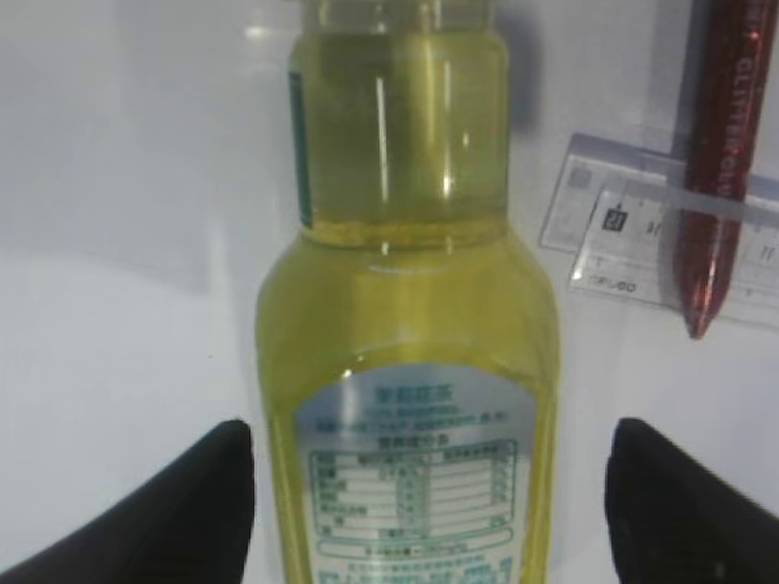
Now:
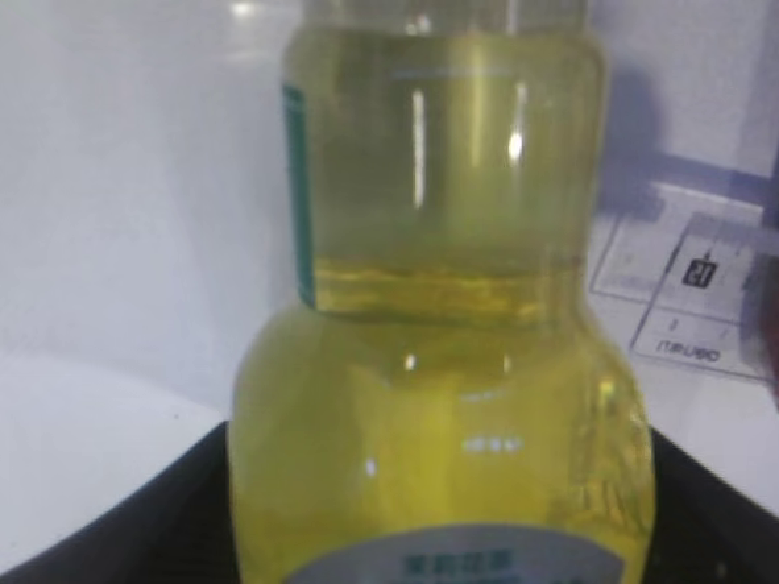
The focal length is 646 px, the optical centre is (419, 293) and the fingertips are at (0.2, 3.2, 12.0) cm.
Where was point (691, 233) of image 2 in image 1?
[606, 190]
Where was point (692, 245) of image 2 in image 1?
[611, 202]
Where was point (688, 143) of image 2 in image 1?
[606, 127]
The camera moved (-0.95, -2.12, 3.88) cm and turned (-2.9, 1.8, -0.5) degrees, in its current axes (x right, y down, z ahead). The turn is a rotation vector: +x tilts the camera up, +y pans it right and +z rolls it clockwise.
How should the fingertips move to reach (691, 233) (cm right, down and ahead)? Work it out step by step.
Same point in image 1: (606, 190)
Lens distortion: small
Without the rotation = (606, 190) rotated by (2.9, -1.8, 0.5) degrees = (587, 159)
Disparity in x = 587 - 691 = -104 px
Pixels from centre = 587 - 419 = 168 px
Depth = (focal length · move right - pixels from centre · move ahead) / disparity = (646 · (-0.95) - 168 · 3.88) / (-104) = (-613.7 - 651.84) / (-104) = -1265.54 / (-104) = 12.2 cm
Right of the camera = (x - centre x) · depth / focal length = (691 - 419) · 12.2 / 646 = 5.1 cm
Down from the camera = (y - centre y) · depth / focal length = (233 - 293) · 12.2 / 646 = -1.1 cm
Offset = (right, down, depth) - fingertips = (5.1, -1.1, 12.2) - (0.2, 3.2, 12.0) = (4.9, -4.3, 0.2) cm
Between the fingers? no
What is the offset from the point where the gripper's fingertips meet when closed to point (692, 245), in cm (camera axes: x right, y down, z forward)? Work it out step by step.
Same point in image 1: (611, 202)
Lens distortion: small
Without the rotation = (611, 202) rotated by (2.9, -1.8, 0.5) degrees = (592, 171)
Disparity in x = 592 - 692 = -100 px
Pixels from centre = 592 - 419 = 173 px
Depth = (focal length · move right - pixels from centre · move ahead) / disparity = (646 · (-0.95) - 173 · 3.88) / (-100) = (-613.7 - 671.24) / (-100) = -1284.94 / (-100) = 12.8 cm
Right of the camera = (x - centre x) · depth / focal length = (692 - 419) · 12.8 / 646 = 5.4 cm
Down from the camera = (y - centre y) · depth / focal length = (245 - 293) · 12.8 / 646 = -1.0 cm
Offset = (right, down, depth) - fingertips = (5.4, -1.0, 12.8) - (0.2, 3.2, 12.0) = (5.2, -4.2, 0.8) cm
Between the fingers? no
